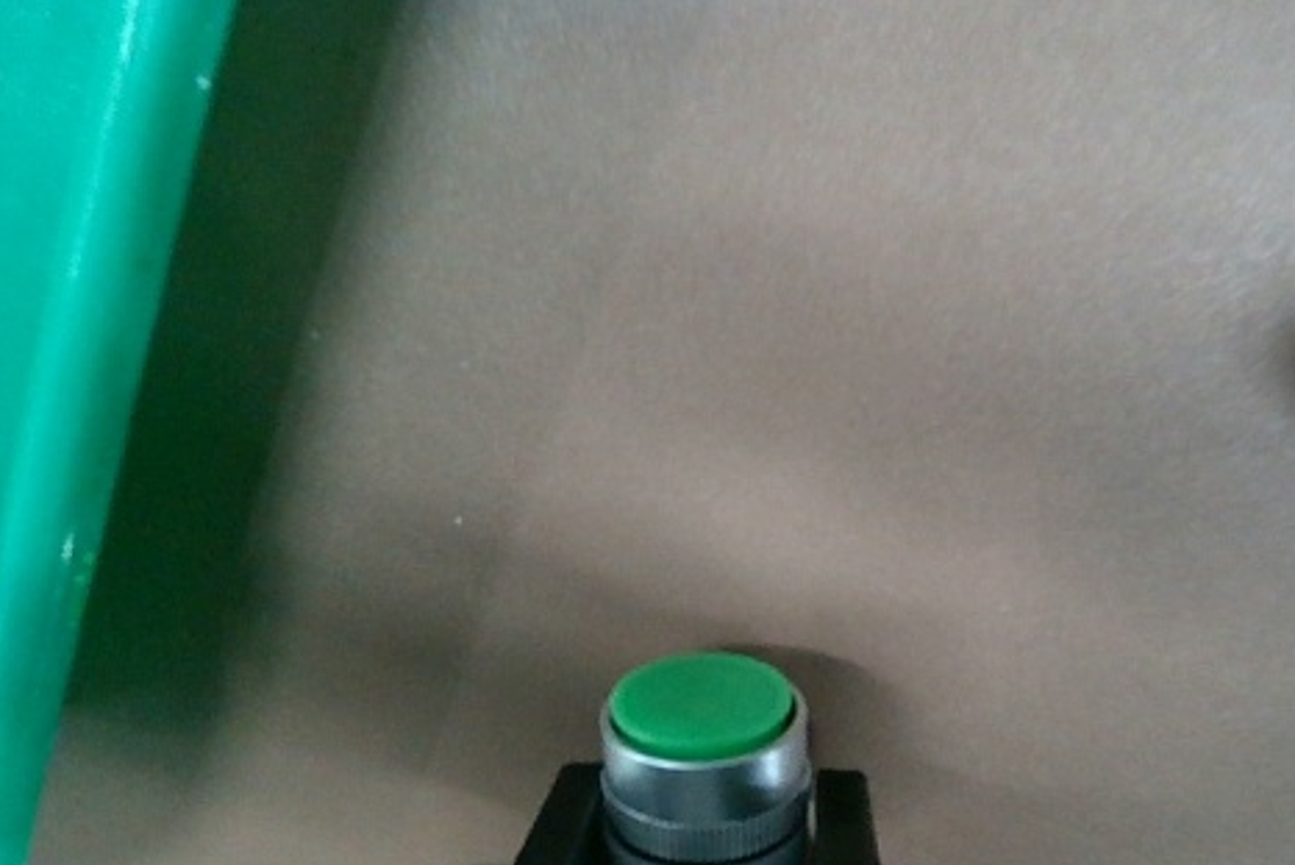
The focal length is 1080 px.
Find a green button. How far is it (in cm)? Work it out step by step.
Pixel: (687, 707)
Opposite edges: (609, 707), (793, 707)
Size in the image = 793 - 609 = 184 px
Real size ≈ 2.4 cm
Depth = focal length * real size / size in the image = 1080 * 2.4 / 184 = 14.1 cm
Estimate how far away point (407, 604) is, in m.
0.160
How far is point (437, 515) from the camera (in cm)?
15.5
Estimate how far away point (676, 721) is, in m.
0.139
